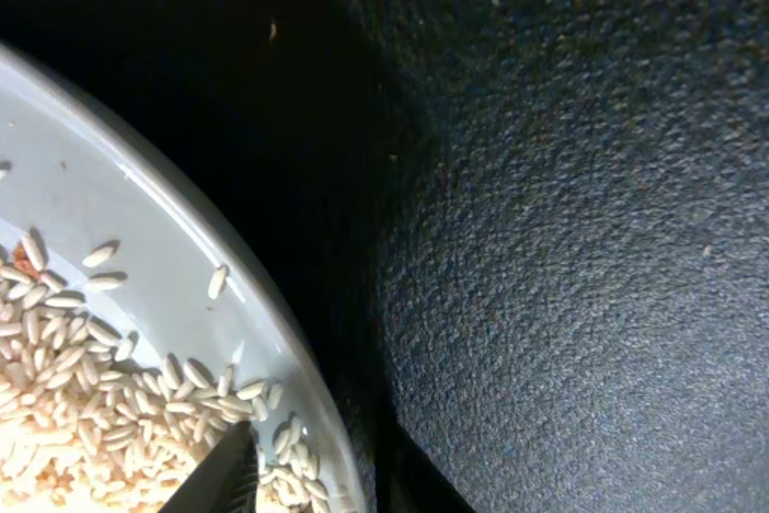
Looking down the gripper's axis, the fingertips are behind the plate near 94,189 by 12 mm.
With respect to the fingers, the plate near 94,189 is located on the left.
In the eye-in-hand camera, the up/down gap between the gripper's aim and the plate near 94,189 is 48 mm up.
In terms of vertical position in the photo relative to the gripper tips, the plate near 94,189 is further up.
